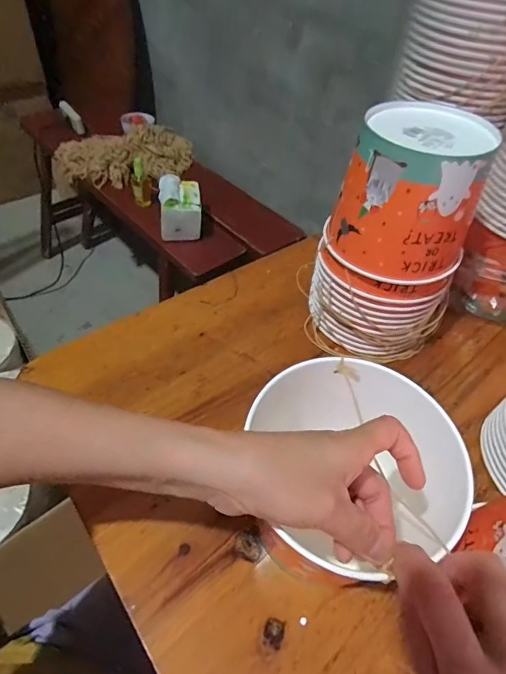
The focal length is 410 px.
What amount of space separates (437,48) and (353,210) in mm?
228

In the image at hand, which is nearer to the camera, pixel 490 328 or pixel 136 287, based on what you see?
pixel 490 328

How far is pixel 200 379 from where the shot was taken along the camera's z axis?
0.487m

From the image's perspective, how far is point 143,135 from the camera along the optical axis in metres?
1.168

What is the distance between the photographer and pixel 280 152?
1226 millimetres

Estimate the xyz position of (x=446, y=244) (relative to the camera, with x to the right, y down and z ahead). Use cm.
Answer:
(20.1, -9.6, 42.5)

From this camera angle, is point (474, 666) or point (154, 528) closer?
point (474, 666)

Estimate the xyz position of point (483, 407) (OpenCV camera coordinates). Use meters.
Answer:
(0.281, 0.085, 0.497)

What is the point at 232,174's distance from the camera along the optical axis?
4.712 ft

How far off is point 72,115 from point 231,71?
0.510 m

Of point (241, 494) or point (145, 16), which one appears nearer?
point (241, 494)

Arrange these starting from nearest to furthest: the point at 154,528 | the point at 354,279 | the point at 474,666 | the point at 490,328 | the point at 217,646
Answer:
1. the point at 474,666
2. the point at 217,646
3. the point at 154,528
4. the point at 354,279
5. the point at 490,328

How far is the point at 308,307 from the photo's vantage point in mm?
575

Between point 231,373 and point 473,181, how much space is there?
320 mm

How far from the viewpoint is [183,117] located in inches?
58.62

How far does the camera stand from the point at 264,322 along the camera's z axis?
55.8 centimetres

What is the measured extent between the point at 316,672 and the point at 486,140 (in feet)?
1.602

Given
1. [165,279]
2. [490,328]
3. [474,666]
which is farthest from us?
[165,279]

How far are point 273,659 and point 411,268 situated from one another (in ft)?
1.245

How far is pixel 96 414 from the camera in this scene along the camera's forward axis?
244mm

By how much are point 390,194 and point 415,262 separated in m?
0.079

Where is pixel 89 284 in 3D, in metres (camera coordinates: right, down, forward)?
(-0.617, -0.198, 1.546)

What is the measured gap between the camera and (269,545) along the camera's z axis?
1.226 feet
